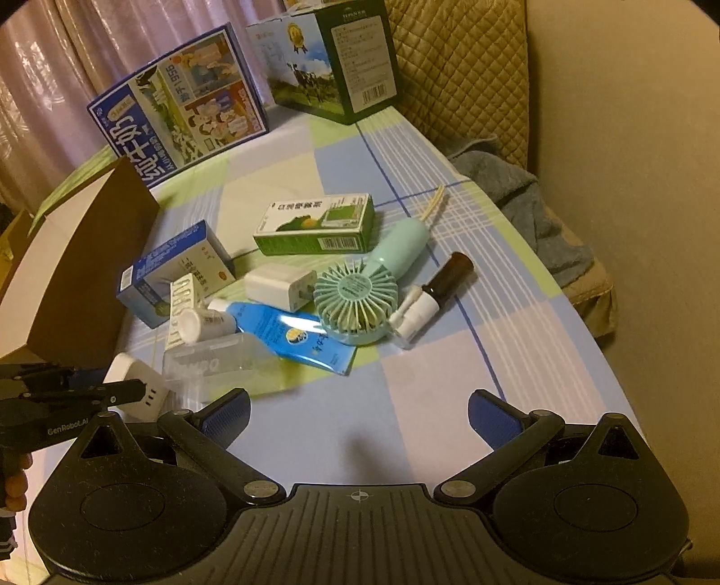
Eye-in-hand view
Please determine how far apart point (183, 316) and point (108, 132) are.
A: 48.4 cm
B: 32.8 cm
A: 48.4 cm
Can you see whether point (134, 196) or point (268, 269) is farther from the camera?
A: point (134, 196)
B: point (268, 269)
A: point (134, 196)
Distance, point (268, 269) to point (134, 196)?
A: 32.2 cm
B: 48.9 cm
A: 32.2 cm
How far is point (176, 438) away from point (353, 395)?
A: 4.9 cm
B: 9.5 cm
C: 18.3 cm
C: 18.3 cm
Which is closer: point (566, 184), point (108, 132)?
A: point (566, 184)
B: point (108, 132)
B: point (108, 132)
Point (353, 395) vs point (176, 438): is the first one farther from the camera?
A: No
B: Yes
B: Yes
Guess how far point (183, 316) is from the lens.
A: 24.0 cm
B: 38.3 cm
A: 24.0 cm
